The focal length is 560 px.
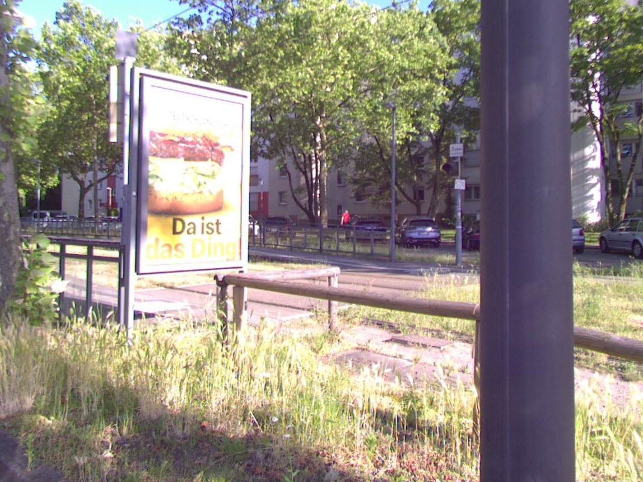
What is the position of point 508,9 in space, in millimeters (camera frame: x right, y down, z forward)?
(665, -803, 1944)

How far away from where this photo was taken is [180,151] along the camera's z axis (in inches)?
220

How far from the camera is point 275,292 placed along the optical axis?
10.1m

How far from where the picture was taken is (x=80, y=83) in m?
31.8

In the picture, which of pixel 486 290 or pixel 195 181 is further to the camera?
pixel 486 290

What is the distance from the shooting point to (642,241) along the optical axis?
19495mm

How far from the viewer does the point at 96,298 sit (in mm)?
9168

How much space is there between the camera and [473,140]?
38.7 metres

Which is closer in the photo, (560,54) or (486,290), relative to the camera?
(560,54)

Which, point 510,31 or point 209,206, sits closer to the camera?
point 510,31

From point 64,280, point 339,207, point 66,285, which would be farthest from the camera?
point 339,207

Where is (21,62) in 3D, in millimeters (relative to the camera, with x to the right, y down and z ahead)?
(-3010, -1735, 5487)

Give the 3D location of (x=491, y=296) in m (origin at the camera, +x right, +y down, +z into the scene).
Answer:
(2.64, 0.84, 8.78)

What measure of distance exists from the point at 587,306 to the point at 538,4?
6.86 m

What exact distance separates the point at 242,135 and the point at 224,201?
785 millimetres

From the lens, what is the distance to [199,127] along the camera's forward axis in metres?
5.77

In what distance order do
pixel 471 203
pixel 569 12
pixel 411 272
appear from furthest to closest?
pixel 471 203, pixel 411 272, pixel 569 12

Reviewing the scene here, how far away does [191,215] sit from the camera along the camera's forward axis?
570 cm

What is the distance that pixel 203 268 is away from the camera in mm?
5870

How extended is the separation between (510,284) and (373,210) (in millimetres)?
40823

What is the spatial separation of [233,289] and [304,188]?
41.1 metres

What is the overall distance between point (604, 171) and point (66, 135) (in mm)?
36672

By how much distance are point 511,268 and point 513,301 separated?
6.13m
